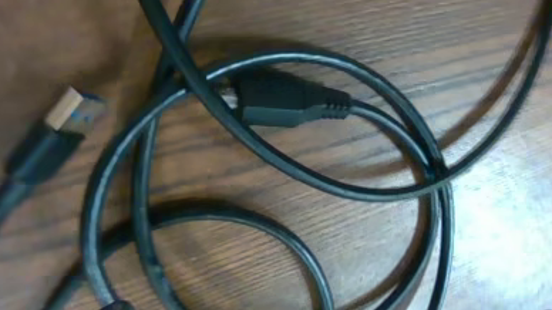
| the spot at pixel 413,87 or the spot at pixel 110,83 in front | spot at pixel 110,83 |
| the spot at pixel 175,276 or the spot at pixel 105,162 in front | spot at pixel 105,162 |
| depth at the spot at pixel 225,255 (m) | 0.182 |
